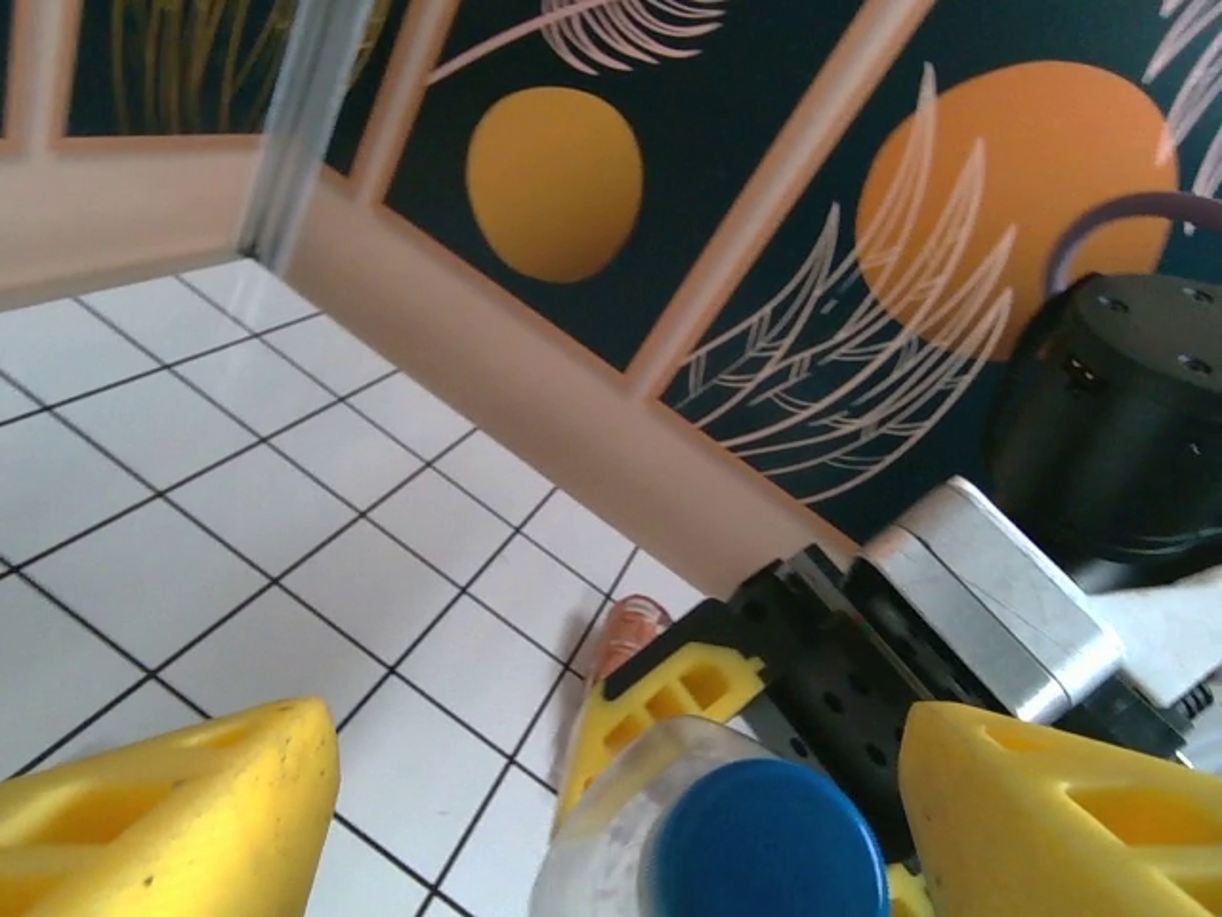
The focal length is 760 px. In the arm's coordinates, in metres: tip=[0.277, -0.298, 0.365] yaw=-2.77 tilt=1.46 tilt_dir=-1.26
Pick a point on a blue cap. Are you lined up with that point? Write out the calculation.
Blue cap: at (770, 843)
Going straight down, the gripper lands: below the image
Gap right in the image ≈ 0.018 m
Gap up in the image ≈ -0.010 m (measured in the arm's xy plane; from this camera angle, the point appears above the landing spot)
Image right, in the arm's axes = (cos(yaw), sin(yaw)) = (cos(-2.77), sin(-2.77)) = (-0.932, -0.363)
Image up, in the arm's axes = (-sin(yaw), cos(yaw)) = (0.363, -0.932)
Move = gap right · image right + gap up · image up = 0.018 · (-0.932, -0.363) + (-0.010) · (0.363, -0.932) = (-0.020, 0.003) m
New position = tip + move = (0.277, -0.298) + (-0.020, 0.003) = (0.257, -0.295) m
Distance to move = √((-0.020)² + 0.003²) = 0.02022 m
Lined up (within 0.02 m)? 0.02022 ≥ 0.02, so no
